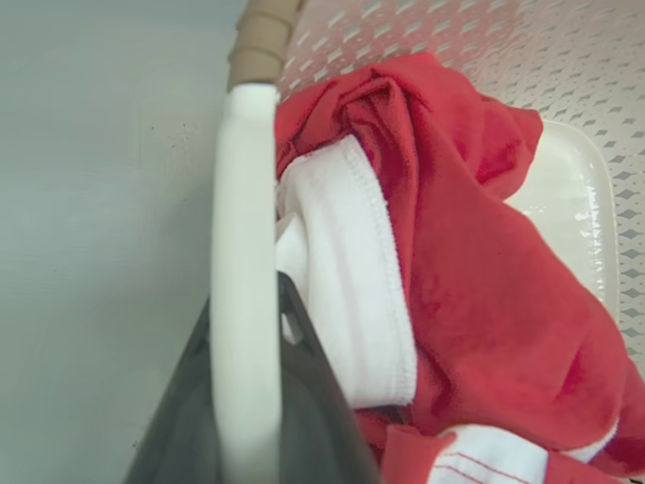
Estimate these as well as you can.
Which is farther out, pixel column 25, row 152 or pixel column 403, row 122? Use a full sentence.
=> Between pixel column 25, row 152 and pixel column 403, row 122, the more distant from the lens is pixel column 25, row 152.
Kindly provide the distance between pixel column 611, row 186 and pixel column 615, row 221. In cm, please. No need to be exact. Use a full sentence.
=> The distance from pixel column 611, row 186 to pixel column 615, row 221 is 2 cm.
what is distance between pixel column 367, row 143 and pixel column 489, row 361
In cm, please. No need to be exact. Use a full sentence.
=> distance from pixel column 367, row 143 to pixel column 489, row 361 is roughly 8 cm
